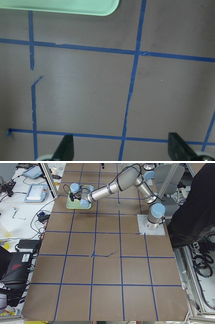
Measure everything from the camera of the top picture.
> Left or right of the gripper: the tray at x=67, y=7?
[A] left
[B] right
A
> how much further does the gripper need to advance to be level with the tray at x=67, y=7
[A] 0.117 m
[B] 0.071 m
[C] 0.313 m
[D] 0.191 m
D
